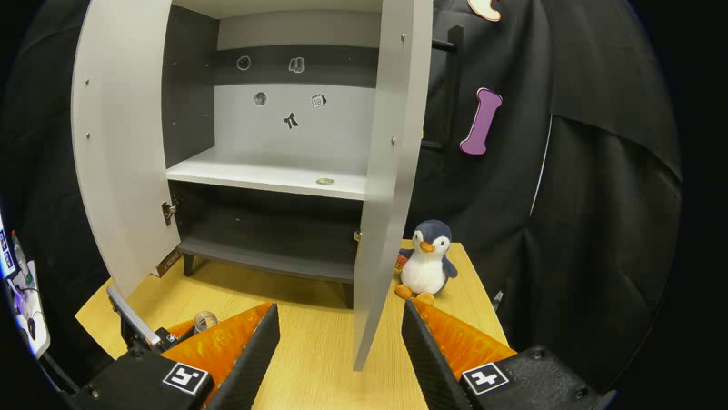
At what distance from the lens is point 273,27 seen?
54.1 cm

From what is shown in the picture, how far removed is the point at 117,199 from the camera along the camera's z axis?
0.347m

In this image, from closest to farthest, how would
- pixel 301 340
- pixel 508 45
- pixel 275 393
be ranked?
pixel 275 393 → pixel 301 340 → pixel 508 45

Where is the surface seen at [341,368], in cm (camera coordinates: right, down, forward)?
(-3.4, 35.8, 43.8)

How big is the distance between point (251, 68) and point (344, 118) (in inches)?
12.05

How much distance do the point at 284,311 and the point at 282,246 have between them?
17.5 centimetres

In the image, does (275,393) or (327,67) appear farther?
(327,67)

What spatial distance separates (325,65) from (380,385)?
0.818 metres

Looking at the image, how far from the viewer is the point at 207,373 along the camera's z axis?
6.4 centimetres

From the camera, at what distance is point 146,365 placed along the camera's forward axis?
54 millimetres

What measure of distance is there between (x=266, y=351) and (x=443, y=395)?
92 mm

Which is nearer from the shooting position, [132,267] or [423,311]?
[423,311]

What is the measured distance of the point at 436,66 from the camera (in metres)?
0.807

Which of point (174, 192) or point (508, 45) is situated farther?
point (508, 45)

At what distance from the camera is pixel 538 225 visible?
100.8 centimetres

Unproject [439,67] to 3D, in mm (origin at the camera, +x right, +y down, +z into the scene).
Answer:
(276, -538, 808)

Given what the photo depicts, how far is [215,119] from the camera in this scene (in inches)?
26.42

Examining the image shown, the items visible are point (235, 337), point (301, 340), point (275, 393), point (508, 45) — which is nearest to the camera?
point (235, 337)

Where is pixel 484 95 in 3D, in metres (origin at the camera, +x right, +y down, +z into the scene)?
(0.460, -0.461, 0.861)

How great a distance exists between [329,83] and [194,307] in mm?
715

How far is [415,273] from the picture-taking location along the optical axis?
0.636 m

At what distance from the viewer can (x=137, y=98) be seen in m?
0.341

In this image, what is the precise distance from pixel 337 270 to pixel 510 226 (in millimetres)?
895
